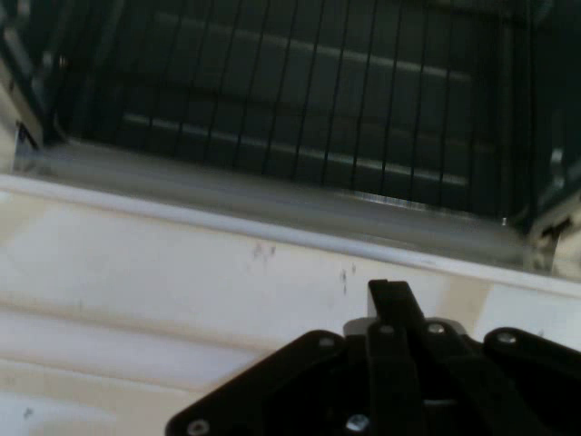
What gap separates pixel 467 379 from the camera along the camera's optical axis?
0.11 m

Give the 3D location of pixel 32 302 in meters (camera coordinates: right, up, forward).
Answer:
(-0.196, -0.064, 0.420)

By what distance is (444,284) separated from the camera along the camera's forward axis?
1.521ft

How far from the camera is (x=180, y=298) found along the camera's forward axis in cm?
43.4

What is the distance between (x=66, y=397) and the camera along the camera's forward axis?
1.302 ft

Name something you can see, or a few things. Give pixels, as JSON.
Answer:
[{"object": "dark wire rack", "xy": [318, 119]}]

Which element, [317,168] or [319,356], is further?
[317,168]

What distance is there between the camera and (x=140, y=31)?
1.656 feet

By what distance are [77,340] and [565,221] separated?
0.36m

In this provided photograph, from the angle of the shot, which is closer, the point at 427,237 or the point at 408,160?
the point at 427,237

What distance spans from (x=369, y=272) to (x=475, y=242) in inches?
3.63

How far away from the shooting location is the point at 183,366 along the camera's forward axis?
0.41 meters

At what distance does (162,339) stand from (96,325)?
0.05 m

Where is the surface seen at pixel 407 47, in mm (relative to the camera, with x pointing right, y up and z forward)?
(116, 169, 551)

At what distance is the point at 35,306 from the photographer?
16.49 inches

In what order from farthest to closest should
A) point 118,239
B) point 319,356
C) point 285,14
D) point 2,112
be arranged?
point 285,14
point 118,239
point 2,112
point 319,356

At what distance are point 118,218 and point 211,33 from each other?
203 mm

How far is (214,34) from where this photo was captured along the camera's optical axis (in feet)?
1.73
